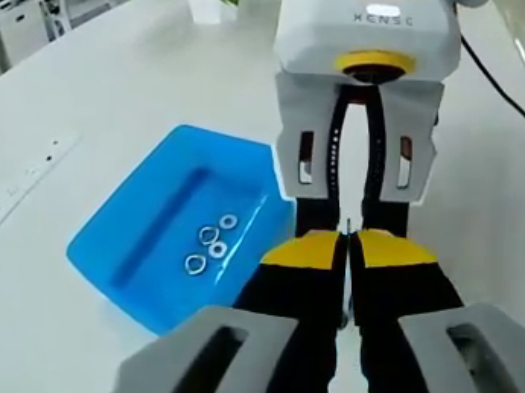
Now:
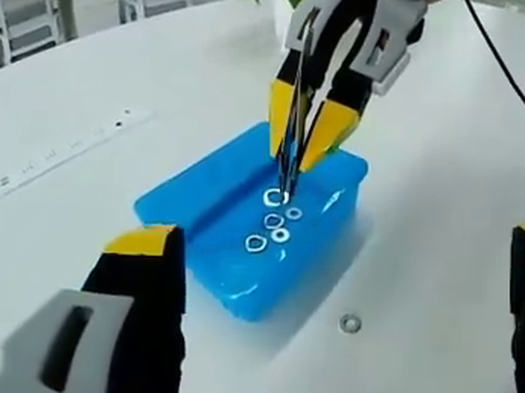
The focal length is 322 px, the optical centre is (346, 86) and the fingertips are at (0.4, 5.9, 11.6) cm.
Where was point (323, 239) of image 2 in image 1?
[259, 246]
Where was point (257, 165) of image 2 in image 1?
[185, 174]
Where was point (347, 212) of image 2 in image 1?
[282, 209]
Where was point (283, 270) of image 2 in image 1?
[223, 287]
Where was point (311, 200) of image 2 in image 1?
[244, 202]
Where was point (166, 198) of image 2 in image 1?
[98, 233]
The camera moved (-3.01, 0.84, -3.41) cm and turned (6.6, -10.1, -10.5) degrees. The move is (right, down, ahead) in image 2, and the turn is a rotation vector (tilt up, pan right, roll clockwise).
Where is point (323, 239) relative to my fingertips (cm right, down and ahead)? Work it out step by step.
Match in image 1: (259, 246)
Lens distortion: too large to triangulate
Depth ≈ 23.8 cm
Right of the camera ≈ -1.8 cm
Down from the camera ≈ 12.3 cm
From the fingertips = (right, down, depth) − fingertips = (-1.8, 12.3, 23.8) − (0.4, 5.9, 11.6) = (-2.2, 6.4, 12.2) cm
Between the fingers? no
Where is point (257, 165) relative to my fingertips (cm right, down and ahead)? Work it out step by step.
Match in image 1: (185, 174)
Lens distortion: too large to triangulate
Depth ≈ 31.6 cm
Right of the camera ≈ -9.1 cm
Down from the camera ≈ 8.1 cm
From the fingertips = (right, down, depth) − fingertips = (-9.1, 8.1, 31.6) − (0.4, 5.9, 11.6) = (-9.5, 2.2, 20.0) cm
Between the fingers? no
